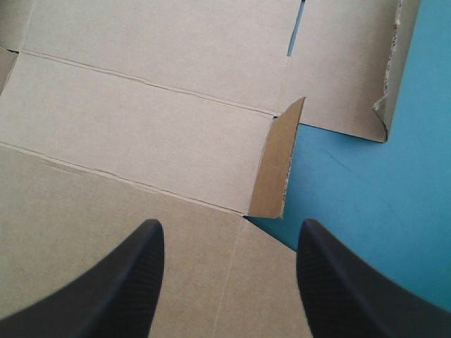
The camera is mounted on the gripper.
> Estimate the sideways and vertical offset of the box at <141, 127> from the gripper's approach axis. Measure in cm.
Move 8.6 centimetres left and 2.7 centimetres down.
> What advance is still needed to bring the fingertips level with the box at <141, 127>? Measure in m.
Approx. 0.235 metres.
